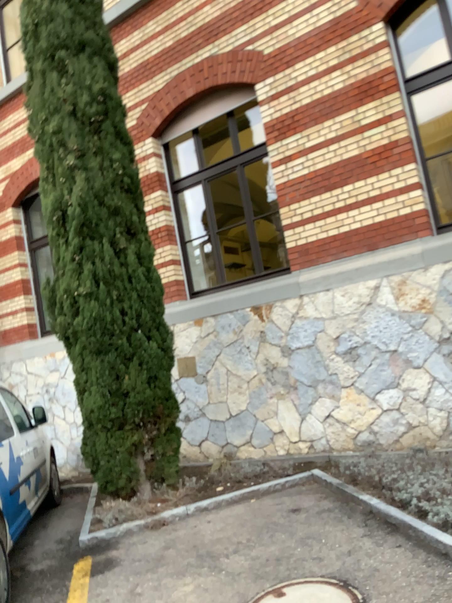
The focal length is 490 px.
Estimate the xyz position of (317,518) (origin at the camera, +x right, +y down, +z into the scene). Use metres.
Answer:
(0.74, 1.78, 3.94)

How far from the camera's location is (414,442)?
14.6ft

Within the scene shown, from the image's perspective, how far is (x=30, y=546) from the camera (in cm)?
444

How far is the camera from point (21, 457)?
4.60 m

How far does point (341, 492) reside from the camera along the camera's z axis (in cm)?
436

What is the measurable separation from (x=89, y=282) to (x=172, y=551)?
8.46ft

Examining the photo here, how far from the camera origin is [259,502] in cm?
464

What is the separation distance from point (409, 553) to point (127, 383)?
2.90 m

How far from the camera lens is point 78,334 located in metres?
4.94

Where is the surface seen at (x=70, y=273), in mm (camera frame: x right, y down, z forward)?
(-1552, -219, 4977)

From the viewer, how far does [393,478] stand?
3.76m

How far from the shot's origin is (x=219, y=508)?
4652 mm

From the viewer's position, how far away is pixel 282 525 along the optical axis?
156 inches

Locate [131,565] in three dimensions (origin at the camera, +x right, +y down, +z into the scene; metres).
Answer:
(-0.71, 2.07, 3.80)
